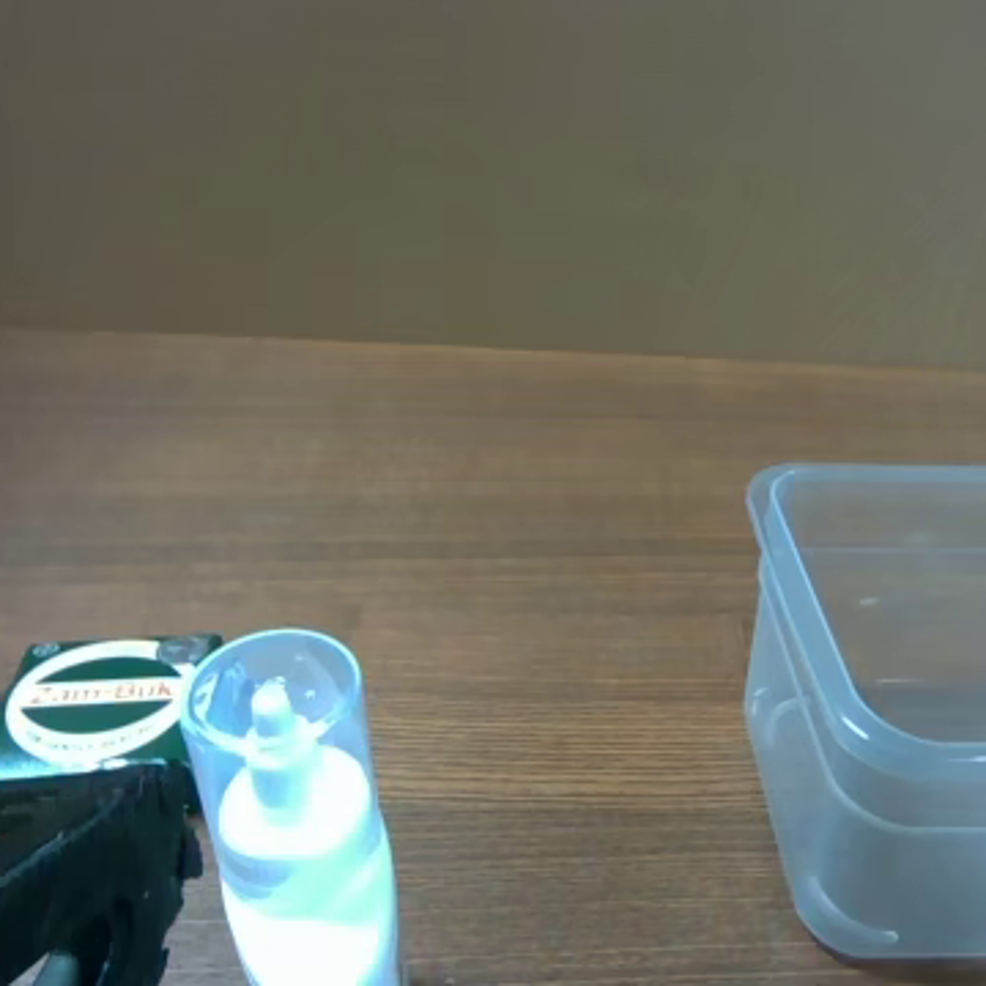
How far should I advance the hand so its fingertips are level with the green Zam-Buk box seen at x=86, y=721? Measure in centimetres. The green Zam-Buk box seen at x=86, y=721 is 14.8 cm ahead.
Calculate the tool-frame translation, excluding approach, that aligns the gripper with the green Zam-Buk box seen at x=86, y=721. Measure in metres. In the gripper's own frame, pointing the fingers straight at the green Zam-Buk box seen at x=86, y=721 calls for a shift of 0.169 m to the left and 0.115 m down.
